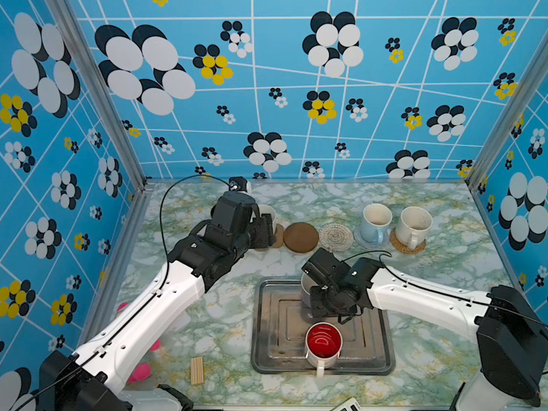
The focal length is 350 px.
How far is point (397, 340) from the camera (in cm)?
88.0
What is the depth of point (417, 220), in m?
1.036
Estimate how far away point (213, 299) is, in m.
0.955
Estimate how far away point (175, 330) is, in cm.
89.9
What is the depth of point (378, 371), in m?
0.826
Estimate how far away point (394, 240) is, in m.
1.063
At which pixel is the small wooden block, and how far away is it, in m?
(196, 364), 0.828 m
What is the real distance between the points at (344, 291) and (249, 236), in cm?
20.3
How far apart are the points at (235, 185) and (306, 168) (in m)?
0.610
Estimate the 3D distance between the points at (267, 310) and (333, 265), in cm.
33.2
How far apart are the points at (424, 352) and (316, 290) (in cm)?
33.5
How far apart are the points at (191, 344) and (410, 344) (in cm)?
54.9
